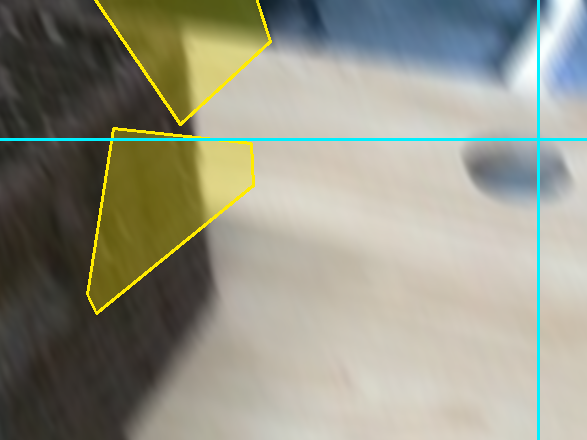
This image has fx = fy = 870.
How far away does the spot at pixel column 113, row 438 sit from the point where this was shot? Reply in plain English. Estimated at 11.6 inches.
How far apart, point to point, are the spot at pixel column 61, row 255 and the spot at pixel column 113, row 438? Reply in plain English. About 3.3 inches.
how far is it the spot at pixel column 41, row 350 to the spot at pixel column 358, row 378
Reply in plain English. roughly 5.1 inches
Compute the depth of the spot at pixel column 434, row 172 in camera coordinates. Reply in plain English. 17.1 inches from the camera.
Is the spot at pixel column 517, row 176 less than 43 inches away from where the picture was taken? yes
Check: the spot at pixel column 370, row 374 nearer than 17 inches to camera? yes
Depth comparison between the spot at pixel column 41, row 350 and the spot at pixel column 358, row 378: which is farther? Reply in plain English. The spot at pixel column 358, row 378, by depth.
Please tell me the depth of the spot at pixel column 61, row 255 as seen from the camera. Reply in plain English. That's 9.6 inches.
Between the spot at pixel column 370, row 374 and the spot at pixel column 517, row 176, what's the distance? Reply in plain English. Best guess: 6.9 inches.
